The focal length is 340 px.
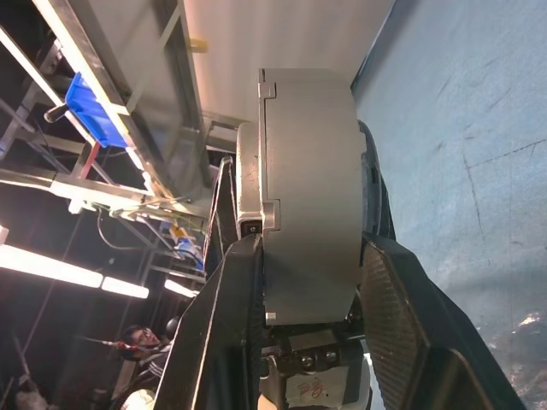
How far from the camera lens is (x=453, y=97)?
0.958ft

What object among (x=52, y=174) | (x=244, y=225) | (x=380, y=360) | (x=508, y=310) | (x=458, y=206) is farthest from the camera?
(x=52, y=174)

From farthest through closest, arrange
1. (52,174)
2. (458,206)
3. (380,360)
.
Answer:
(52,174) → (458,206) → (380,360)

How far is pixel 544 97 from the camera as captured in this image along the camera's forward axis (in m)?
0.193

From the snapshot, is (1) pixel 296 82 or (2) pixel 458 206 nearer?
(1) pixel 296 82

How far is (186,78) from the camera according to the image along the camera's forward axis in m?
0.798

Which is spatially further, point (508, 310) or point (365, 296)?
point (508, 310)

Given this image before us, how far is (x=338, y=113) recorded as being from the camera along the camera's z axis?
9.1 cm

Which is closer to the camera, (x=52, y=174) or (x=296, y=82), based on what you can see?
(x=296, y=82)

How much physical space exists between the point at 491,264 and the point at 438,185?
3.69 inches

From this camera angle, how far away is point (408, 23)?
47.5 cm

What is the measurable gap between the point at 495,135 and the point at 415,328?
0.218m

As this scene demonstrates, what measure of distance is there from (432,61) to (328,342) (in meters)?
0.354

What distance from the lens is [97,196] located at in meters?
0.881

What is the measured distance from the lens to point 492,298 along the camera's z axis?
193 mm

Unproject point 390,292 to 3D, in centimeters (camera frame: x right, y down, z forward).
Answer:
(2.6, 1.9, 7.1)

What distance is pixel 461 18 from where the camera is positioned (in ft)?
1.037

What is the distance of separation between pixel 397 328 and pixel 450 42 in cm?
35.1

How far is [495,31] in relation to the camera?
0.256 meters

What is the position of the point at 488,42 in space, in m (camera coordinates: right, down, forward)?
(0.172, -0.129, 0.261)

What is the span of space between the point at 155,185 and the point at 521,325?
0.820 meters

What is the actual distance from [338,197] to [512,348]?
15.9 centimetres

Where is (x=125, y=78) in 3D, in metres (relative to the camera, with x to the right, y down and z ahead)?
(-0.221, -0.195, 0.509)
